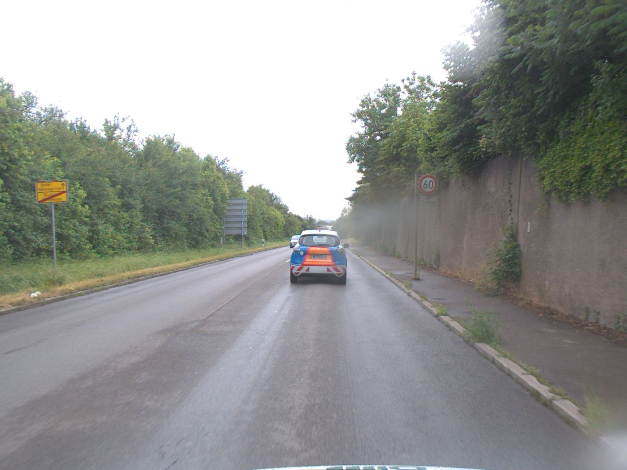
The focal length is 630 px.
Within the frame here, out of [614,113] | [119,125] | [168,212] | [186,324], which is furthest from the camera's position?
[119,125]

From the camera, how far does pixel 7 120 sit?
2071 centimetres

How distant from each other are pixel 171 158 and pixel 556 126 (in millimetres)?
34111

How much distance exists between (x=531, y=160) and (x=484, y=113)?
2702mm

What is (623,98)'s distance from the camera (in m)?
8.31

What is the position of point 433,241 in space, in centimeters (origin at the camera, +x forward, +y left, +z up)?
(2623, -502, -25)

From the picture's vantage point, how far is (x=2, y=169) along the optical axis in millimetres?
21197

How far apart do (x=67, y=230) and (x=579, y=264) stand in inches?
822

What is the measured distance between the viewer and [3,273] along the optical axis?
1753 centimetres

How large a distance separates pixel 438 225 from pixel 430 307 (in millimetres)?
12996

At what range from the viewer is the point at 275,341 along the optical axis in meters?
8.90

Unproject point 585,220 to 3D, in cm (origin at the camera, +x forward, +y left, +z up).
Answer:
(1069, -468, 23)

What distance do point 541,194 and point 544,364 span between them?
264 inches

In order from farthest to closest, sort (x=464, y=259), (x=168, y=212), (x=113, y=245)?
1. (x=168, y=212)
2. (x=113, y=245)
3. (x=464, y=259)

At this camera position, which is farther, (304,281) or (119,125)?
(119,125)

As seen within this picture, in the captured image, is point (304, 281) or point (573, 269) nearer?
point (573, 269)

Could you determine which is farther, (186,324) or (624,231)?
(186,324)

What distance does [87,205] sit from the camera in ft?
88.5

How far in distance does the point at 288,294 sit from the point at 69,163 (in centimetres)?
1669

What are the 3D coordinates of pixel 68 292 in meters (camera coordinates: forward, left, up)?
(16.61, 6.28, -1.40)

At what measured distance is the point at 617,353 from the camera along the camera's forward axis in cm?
749

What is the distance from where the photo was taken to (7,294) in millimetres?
16195

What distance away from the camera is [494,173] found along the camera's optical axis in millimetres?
16974
